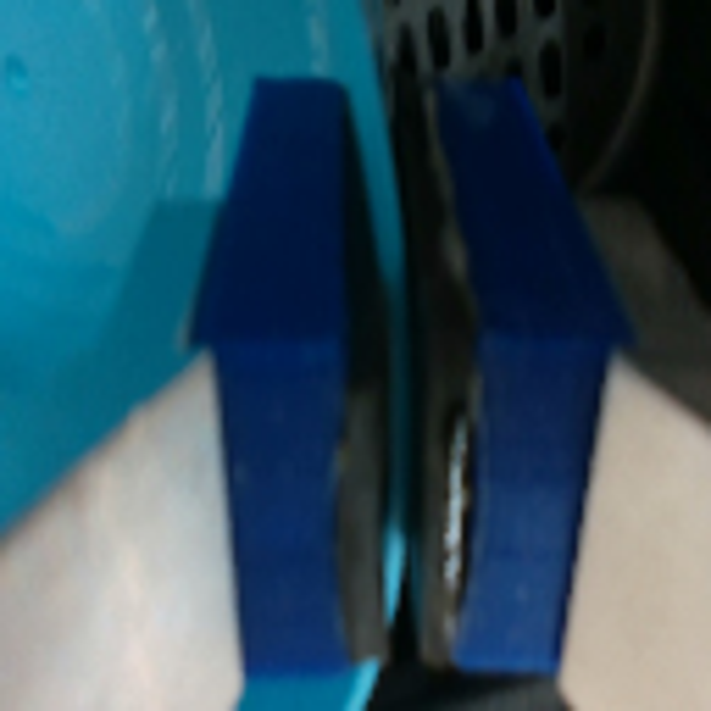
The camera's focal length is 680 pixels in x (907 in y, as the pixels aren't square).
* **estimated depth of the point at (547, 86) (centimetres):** 21.0
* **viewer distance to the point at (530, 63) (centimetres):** 20.8
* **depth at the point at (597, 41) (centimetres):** 20.5
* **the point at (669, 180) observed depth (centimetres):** 21.9
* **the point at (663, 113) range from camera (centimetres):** 21.2
